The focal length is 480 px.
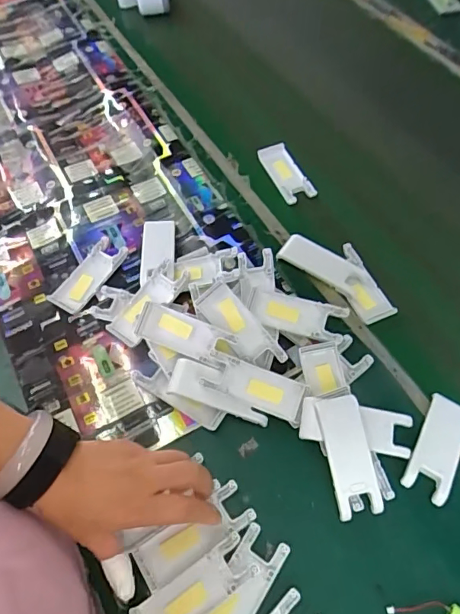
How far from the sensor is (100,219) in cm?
63.0

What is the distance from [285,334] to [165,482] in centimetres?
20.4

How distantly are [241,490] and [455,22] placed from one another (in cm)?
84.6

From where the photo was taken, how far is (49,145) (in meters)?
0.714

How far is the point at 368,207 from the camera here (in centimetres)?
90.1

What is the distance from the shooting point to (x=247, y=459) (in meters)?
0.463

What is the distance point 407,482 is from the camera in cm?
43.4

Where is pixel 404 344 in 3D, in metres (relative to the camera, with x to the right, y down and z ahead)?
(0.207, 0.045, 0.569)

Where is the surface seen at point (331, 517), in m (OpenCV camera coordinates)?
(0.091, 0.188, 0.429)

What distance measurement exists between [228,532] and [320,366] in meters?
0.178

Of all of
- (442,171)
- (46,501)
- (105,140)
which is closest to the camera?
(46,501)

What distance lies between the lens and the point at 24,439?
0.364m

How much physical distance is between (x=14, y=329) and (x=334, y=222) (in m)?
0.603

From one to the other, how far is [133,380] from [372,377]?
0.802 ft

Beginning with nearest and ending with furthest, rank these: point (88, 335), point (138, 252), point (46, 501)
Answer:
point (46, 501) < point (88, 335) < point (138, 252)

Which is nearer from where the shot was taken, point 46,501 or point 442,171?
point 46,501

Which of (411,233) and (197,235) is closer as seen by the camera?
(197,235)

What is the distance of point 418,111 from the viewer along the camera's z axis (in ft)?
2.643

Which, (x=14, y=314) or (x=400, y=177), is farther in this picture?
(x=400, y=177)

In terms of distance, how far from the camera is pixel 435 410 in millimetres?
474

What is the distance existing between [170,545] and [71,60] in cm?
77.4

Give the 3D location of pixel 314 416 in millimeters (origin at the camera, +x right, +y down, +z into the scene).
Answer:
(79, 101, 445)

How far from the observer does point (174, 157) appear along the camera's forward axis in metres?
0.673
